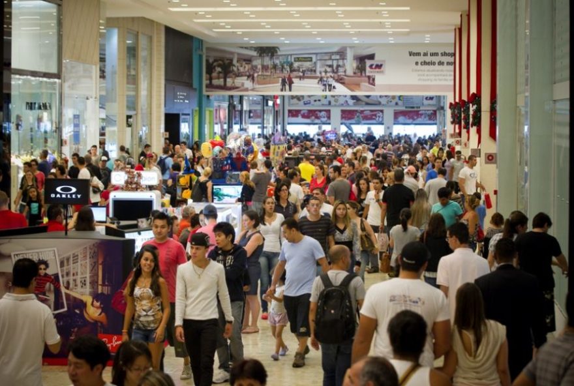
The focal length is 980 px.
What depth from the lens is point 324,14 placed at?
29125 mm

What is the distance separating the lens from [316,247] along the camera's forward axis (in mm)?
8922

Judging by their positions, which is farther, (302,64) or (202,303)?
(302,64)

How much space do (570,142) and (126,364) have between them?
4503 millimetres

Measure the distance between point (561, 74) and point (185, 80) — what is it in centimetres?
2751

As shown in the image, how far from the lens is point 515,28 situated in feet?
57.0

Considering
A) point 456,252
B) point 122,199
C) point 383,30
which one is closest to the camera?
point 456,252

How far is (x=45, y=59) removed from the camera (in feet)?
75.9

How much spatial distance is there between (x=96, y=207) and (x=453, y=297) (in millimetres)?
6392

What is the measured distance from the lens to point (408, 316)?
459cm

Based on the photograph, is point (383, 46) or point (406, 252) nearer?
point (406, 252)

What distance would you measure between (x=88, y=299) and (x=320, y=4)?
61.2 feet

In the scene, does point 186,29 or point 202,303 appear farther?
point 186,29

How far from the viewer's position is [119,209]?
1316 cm

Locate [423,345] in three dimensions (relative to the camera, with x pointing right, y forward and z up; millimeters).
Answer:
(638, 4590, -712)

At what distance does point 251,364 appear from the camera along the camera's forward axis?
464 centimetres

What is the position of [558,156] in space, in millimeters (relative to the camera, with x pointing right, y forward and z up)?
(3028, 10977, 404)

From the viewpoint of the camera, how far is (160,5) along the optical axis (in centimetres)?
2756

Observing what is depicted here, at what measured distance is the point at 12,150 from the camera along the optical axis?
2092cm

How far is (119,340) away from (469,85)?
18.4 meters

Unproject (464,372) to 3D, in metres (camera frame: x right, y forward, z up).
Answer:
(1.02, 5.65, -1.03)

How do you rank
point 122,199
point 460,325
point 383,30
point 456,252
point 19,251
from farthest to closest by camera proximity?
point 383,30, point 122,199, point 19,251, point 456,252, point 460,325

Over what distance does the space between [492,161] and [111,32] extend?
51.2ft
